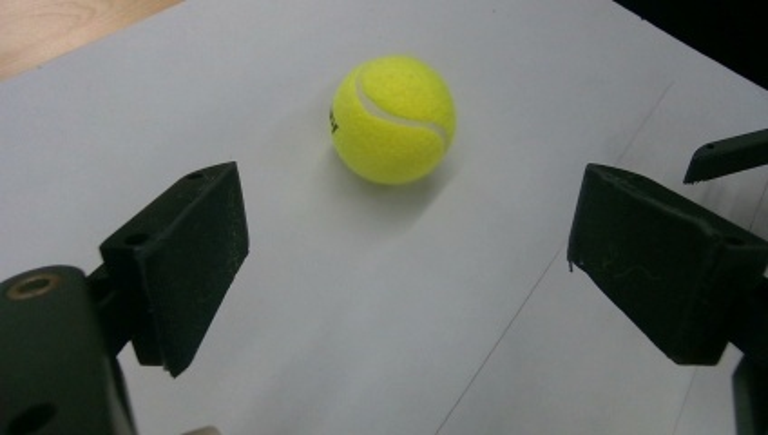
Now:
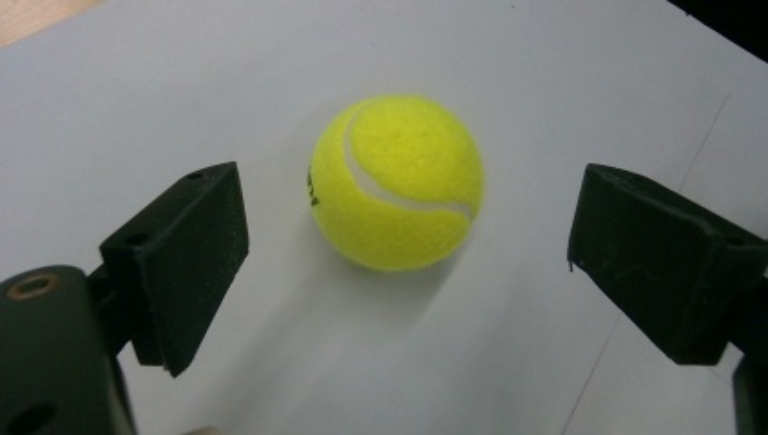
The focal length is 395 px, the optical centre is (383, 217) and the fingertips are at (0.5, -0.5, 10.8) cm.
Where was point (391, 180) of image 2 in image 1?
[387, 104]
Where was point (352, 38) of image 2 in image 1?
[363, 32]
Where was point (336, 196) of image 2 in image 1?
[349, 118]
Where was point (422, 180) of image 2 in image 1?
[408, 104]
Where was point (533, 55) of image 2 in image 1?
[509, 47]
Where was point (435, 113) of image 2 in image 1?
[419, 65]
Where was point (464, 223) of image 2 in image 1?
[440, 142]
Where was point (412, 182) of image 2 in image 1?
[401, 105]
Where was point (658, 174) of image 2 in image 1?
[608, 138]
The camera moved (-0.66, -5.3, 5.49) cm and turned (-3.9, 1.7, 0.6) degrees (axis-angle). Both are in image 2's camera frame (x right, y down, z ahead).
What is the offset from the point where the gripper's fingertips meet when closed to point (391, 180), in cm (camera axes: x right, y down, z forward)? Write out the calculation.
Match in image 1: (387, 104)
Lens distortion: small
Corrected for the turn = (387, 104) rotated by (3.9, -1.7, -0.6) degrees = (374, 74)
Disparity in y = 74 - 180 = -106 px
Pixels from centre = 74 - 217 = -143 px
Depth = (focal length * move down - pixels from centre * move ahead) / disparity = (395 * (-5.3) - (-143) * 5.49) / (-106) = (-2093.5 - (-785.07)) / (-106) = -1308.43 / (-106) = 12.3 cm
Right of the camera = (x - centre x) * depth / focal length = (391 - 383) * 12.3 / 395 = 0.2 cm
Down from the camera = (y - centre y) * depth / focal length = (180 - 217) * 12.3 / 395 = -1.2 cm
From the fingertips = (right, down, depth) - fingertips = (0.2, -1.2, 12.3) - (0.5, -0.5, 10.8) = (-0.3, -0.7, 1.5) cm
Would closing now pinch that exact spot? no
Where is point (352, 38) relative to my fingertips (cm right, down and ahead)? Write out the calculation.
Match in image 1: (363, 32)
Lens distortion: small
Corrected for the turn = (363, 32) rotated by (3.9, -1.7, -0.6) degrees = (348, -2)
Disparity in y = -2 - 38 = -40 px
Pixels from centre = -2 - 217 = -219 px
Depth = (focal length * move down - pixels from centre * move ahead) / disparity = (395 * (-5.3) - (-219) * 5.49) / (-40) = (-2093.5 - (-1202.31)) / (-40) = -891.19 / (-40) = 22.3 cm
Right of the camera = (x - centre x) * depth / focal length = (352 - 383) * 22.3 / 395 = -1.8 cm
Down from the camera = (y - centre y) * depth / focal length = (38 - 217) * 22.3 / 395 = -10.1 cm
From the fingertips = (right, down, depth) - fingertips = (-1.8, -10.1, 22.3) - (0.5, -0.5, 10.8) = (-2.3, -9.6, 11.5) cm
Would closing now pinch that exact spot? no
